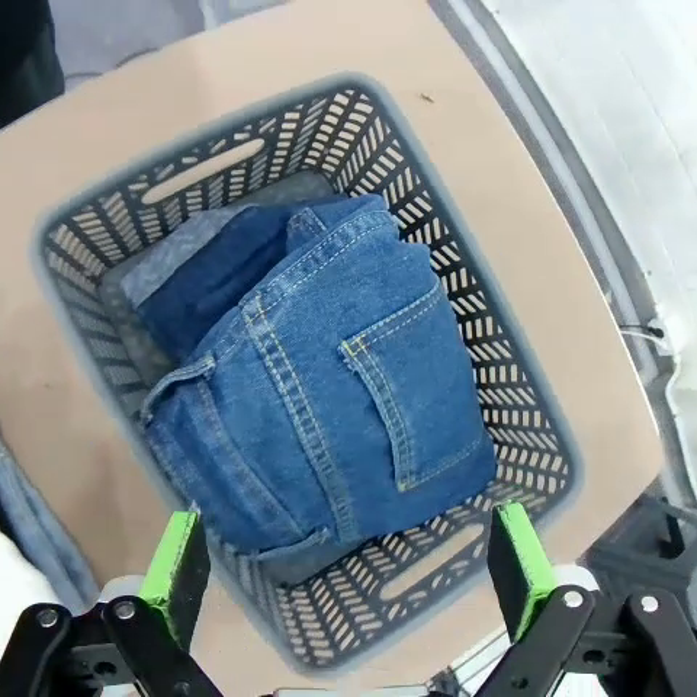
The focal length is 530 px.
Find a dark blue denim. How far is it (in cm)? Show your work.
Position in the image: (206, 286)
Edges: (154, 339), (290, 205)
Size in the image = √((290 − 154)² + (339 − 205)²) = 191 px
True size ≈ 13.8 cm
Depth = focal length × true size ÷ size in the image = 530 × 13.8 ÷ 191 = 38.3 cm
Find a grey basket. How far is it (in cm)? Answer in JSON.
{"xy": [339, 127], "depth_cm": 33.6}
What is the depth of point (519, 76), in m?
1.520
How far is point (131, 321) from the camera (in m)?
0.360
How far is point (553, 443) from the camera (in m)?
0.323
